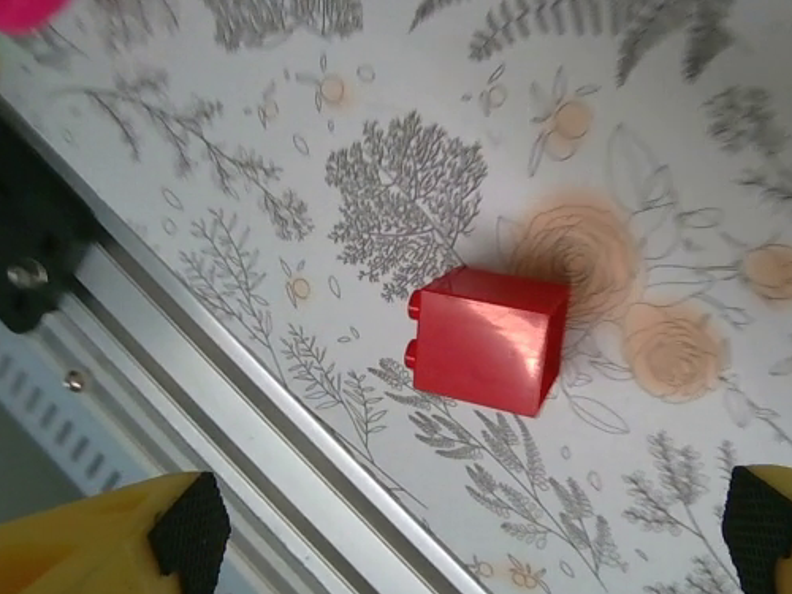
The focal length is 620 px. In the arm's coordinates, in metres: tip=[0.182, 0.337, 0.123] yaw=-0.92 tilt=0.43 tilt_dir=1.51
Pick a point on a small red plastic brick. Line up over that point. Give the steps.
Small red plastic brick: at (487, 341)
Going straight down, the gripper lands at: (586, 320)
Gap right in the image ≈ -0.023 m
Gap up in the image ≈ 0.000 m
Image right, in the arm's axes = (cos(yaw), sin(yaw)) = (cos(-0.92), sin(-0.92)) = (0.606, -0.796)
Image up, in the arm's axes = (-sin(yaw), cos(yaw)) = (0.796, 0.606)
Move = gap right × image right + gap up × image up = -0.023 × (0.606, -0.796) + 0.000 × (0.796, 0.606) = (-0.014, 0.018) m
New position = tip + move = (0.182, 0.337) + (-0.014, 0.018) = (0.168, 0.355) m
Length of the move = √((-0.014)² + 0.018²) = 0.023 m
Lined up to begin with (within 0.02 m)? 0.023 ≥ 0.02, so no
